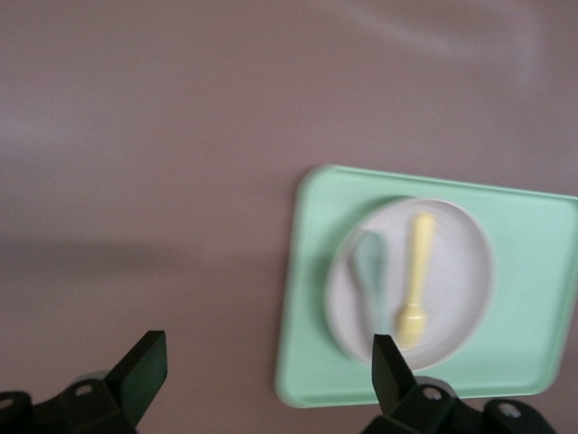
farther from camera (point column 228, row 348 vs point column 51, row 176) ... point column 228, row 348
